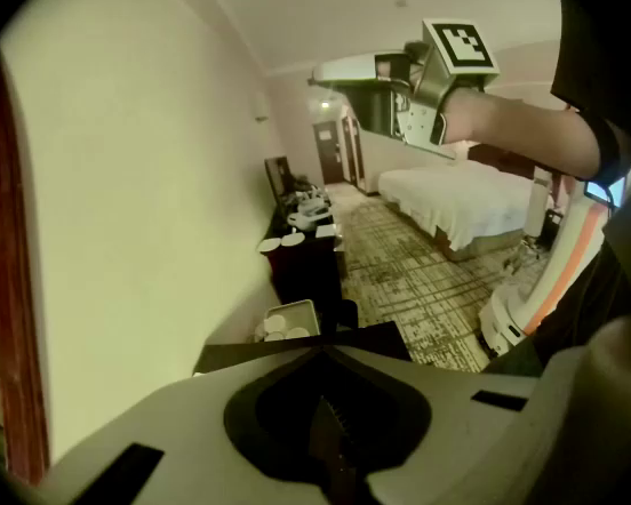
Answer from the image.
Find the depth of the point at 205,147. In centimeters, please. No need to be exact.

63 centimeters

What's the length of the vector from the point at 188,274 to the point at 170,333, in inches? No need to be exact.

7 inches

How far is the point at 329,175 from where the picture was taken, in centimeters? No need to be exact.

402 centimeters

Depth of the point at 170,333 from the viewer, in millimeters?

352 millimeters

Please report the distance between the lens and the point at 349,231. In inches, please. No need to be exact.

94 inches

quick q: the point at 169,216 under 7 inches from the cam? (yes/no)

No

